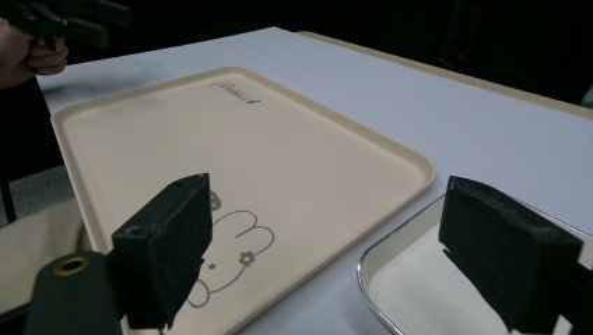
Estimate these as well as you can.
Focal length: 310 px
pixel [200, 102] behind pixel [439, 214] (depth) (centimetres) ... 18.2
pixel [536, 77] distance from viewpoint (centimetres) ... 136.2
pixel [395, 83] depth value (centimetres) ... 45.8
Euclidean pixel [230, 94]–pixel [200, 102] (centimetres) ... 4.3
